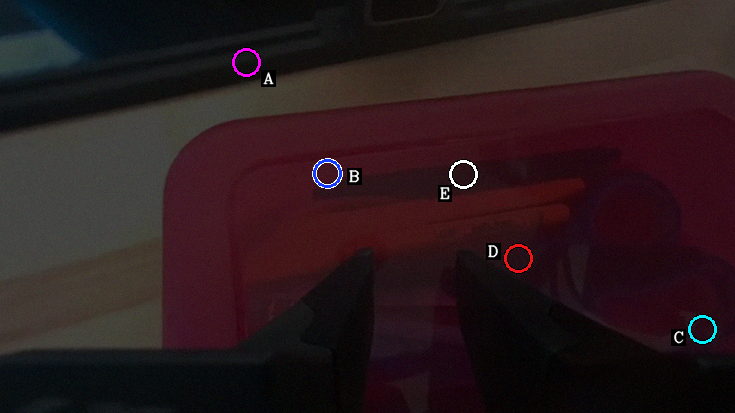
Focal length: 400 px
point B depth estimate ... 132 mm
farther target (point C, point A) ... point A
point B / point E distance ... 47 mm
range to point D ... 134 mm
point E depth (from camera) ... 140 mm
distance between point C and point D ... 67 mm
